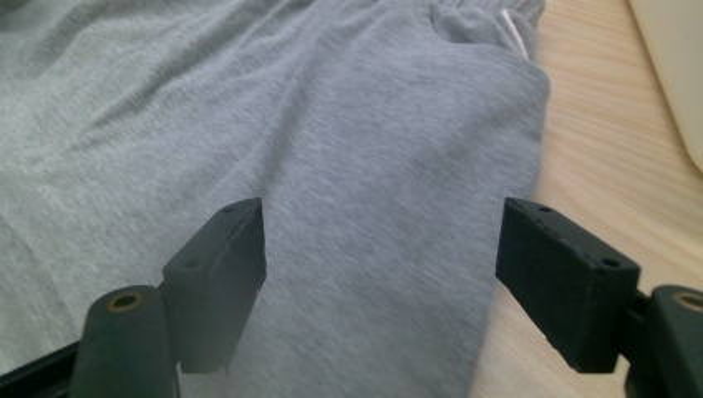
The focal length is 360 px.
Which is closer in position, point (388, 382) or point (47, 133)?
point (388, 382)

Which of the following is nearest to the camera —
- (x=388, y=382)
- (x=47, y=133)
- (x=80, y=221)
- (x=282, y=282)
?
(x=388, y=382)

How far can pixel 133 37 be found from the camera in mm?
238

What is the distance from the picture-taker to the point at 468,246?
14.6cm

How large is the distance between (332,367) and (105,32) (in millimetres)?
260

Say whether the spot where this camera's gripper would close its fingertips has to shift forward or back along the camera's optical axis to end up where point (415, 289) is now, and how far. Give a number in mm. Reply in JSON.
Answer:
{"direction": "forward", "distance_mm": 30}

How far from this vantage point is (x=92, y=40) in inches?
9.48

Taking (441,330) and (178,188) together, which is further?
(178,188)

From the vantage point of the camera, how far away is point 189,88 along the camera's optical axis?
222mm

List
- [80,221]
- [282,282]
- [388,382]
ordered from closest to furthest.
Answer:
[388,382] → [282,282] → [80,221]

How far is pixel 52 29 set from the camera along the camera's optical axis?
24.2 cm

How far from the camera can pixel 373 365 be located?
0.430 feet

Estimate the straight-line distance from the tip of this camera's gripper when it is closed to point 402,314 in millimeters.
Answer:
48

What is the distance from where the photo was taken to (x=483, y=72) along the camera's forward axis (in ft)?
0.577

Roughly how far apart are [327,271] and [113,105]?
0.172 m

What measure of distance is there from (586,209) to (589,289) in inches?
4.57

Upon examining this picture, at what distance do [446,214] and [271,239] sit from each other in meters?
0.076

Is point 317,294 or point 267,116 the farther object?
point 267,116

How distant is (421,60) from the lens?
0.621 feet

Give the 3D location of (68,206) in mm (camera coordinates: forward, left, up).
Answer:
(179, 141, -4)

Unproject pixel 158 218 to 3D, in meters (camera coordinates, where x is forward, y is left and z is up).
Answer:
(0.172, 0.092, -0.009)

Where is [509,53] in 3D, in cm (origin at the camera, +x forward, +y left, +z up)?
(18.1, -8.0, 7.3)

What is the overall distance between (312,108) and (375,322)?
108mm

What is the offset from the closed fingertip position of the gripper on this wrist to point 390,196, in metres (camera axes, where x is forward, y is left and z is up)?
(0.044, -0.008, 0.007)

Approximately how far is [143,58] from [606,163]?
273 millimetres

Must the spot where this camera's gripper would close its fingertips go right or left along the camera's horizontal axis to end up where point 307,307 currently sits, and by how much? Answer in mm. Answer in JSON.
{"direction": "left", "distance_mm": 26}

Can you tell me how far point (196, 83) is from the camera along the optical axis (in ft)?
0.733
